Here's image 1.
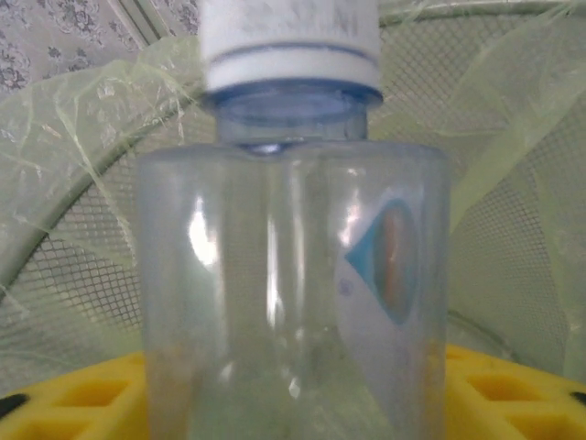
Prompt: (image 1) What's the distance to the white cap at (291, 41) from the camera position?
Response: 2.2 in.

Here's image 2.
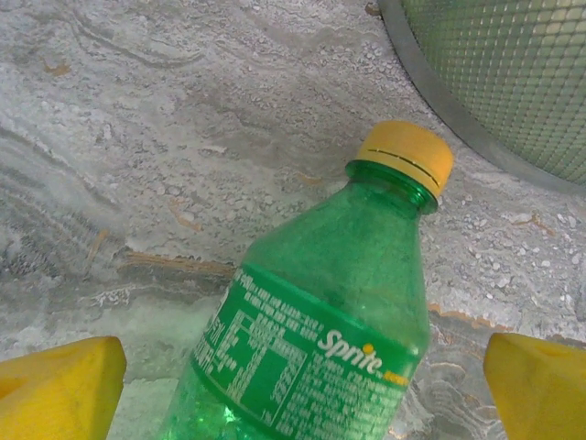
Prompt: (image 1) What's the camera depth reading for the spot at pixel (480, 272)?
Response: 8.2 in.

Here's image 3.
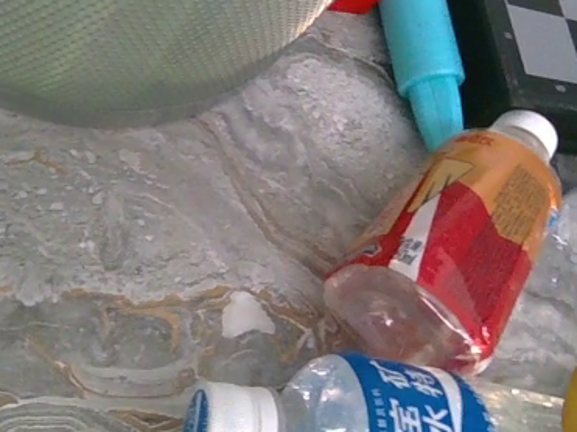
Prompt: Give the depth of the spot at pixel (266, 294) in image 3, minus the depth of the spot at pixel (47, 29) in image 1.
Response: -7.0 in.

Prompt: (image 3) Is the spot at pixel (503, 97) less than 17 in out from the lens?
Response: Yes.

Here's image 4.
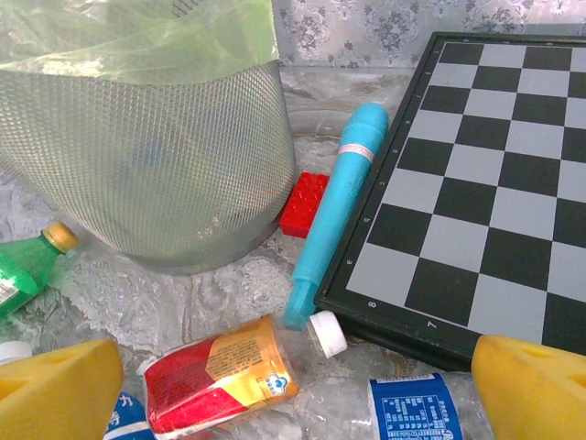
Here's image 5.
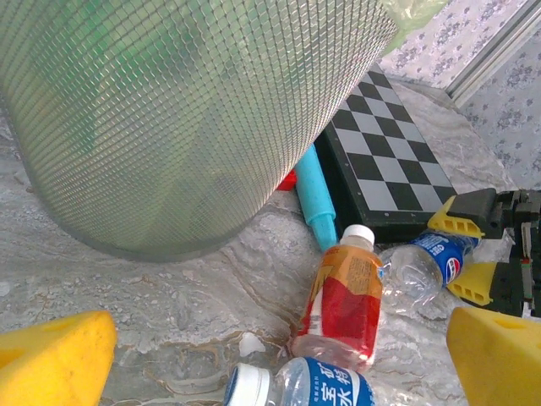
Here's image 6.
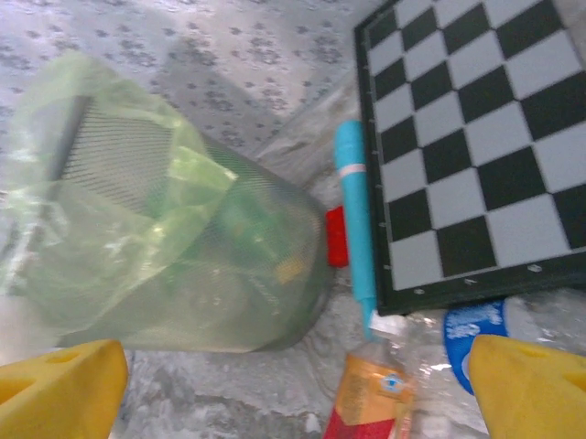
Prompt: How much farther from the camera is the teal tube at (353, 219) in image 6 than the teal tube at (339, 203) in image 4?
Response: 1.9 in.

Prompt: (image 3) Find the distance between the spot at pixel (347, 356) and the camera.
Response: 8.1 in.

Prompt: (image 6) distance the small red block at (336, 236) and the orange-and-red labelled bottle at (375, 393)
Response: 6.6 in.

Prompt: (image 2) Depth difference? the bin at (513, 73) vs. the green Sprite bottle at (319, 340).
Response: 1.0 in.

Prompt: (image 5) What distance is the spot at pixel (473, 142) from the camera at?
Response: 25.0 in.

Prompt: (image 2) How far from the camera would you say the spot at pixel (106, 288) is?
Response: 5.3 in.

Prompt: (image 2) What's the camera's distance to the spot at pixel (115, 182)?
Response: 5.4 in.

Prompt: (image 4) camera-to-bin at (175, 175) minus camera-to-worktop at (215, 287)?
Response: -3.6 in.

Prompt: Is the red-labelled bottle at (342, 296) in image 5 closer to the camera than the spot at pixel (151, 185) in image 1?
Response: No.

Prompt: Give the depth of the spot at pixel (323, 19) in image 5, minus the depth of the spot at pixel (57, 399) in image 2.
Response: 1.8 in.

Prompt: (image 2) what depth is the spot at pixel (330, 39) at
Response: 6.0 in.

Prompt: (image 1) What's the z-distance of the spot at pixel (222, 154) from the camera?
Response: 2.2 in.

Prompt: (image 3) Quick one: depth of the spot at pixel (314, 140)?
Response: 11.0 in.

